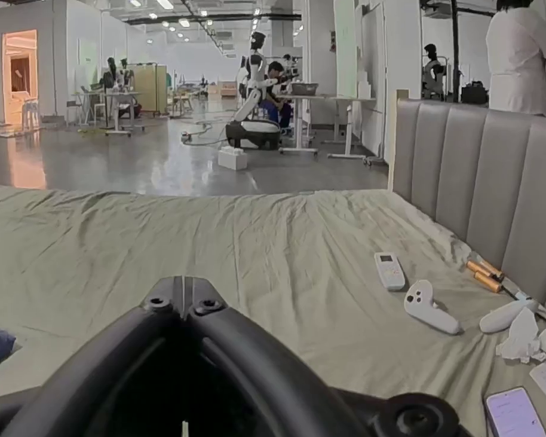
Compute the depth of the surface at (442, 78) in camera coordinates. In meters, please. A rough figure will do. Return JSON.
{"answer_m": 4.6}
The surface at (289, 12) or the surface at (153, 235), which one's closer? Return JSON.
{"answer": "surface at (153, 235)"}
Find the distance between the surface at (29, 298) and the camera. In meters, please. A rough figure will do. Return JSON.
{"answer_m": 0.5}
